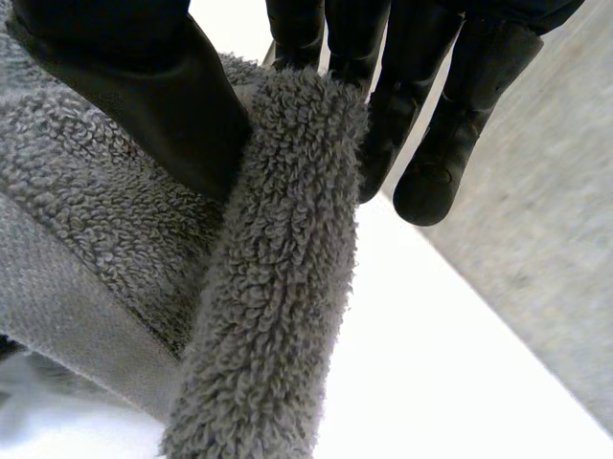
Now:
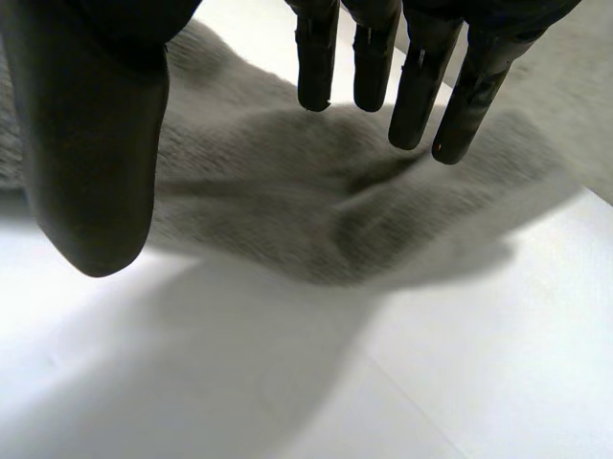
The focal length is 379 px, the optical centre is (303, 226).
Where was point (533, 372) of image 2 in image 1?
out of view
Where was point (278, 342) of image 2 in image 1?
out of view
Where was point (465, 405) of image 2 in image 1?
out of view
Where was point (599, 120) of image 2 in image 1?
[592, 344]
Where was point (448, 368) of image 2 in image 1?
out of view
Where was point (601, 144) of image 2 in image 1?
[594, 367]
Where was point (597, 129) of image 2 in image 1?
[590, 352]
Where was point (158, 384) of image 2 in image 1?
out of view
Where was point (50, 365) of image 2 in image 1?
out of view
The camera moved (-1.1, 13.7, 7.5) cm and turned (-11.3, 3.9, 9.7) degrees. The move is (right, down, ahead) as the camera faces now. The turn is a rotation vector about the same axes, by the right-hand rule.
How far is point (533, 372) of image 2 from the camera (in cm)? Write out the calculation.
Same point in image 1: out of view, so can't triangulate
Depth ≈ 21.2 cm
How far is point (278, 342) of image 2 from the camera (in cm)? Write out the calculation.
Same point in image 1: out of view, so can't triangulate
Depth ≈ 15.8 cm
